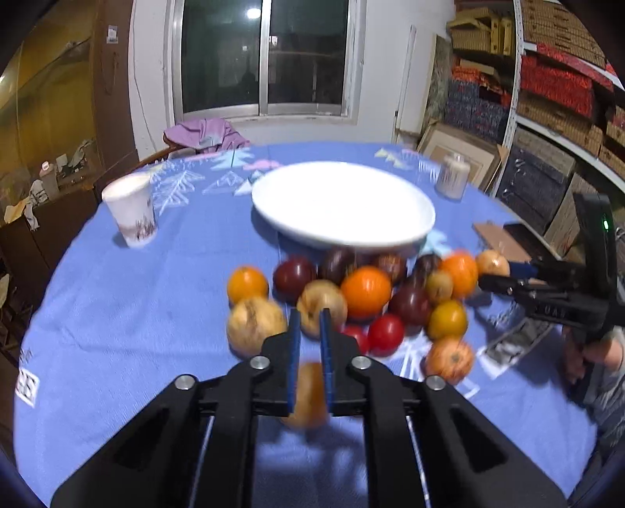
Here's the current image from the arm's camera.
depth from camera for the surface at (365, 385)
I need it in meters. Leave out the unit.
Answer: 0.067
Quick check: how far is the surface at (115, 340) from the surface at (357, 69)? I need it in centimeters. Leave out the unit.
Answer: 168.2
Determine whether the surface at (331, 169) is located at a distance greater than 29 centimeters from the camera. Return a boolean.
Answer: True
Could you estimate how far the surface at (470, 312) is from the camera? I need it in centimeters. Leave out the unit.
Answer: 21.1
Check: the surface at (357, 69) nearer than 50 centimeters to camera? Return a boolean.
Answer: False
